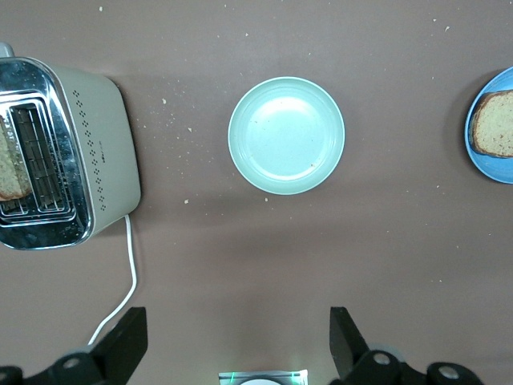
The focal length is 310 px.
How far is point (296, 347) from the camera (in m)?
0.657
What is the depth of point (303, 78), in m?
0.527
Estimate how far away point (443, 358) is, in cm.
64.7
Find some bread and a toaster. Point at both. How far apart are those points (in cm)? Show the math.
Bread: pixel (492, 120), depth ≈ 49.8 cm
Toaster: pixel (65, 119), depth ≈ 38.4 cm
Gap across the image ≈ 62.0 cm
Depth gap = 49.8 - 38.4 = 11.4 cm
Straight-line distance = √(gap across the image² + depth gap²) = √(62.0² + 11.4²) = 63.0 cm
